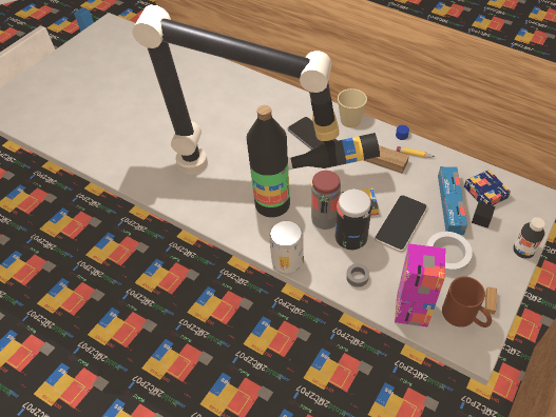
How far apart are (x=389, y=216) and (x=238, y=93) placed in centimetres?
61.7

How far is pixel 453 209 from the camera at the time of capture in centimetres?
135.8

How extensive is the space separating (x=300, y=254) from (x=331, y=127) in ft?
0.972

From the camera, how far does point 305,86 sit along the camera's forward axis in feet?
4.017

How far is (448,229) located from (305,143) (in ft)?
1.504

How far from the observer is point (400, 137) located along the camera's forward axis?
5.107ft

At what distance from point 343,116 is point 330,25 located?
1.220 ft

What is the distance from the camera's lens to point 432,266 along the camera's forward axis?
1068mm

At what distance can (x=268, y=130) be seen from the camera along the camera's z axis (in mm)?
1217

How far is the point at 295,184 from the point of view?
1.480m

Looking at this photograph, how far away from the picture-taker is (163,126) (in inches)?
64.32

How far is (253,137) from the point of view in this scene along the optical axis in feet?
4.052

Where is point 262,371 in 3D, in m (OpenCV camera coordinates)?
(-0.053, 0.562, 1.987)

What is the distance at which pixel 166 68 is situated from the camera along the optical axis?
1.273 metres

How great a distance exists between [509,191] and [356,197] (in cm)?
42.8

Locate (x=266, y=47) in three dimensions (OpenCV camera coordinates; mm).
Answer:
(-23, -336, 1209)

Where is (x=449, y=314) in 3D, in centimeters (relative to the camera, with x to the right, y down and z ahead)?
(36.6, 22.5, 119.2)
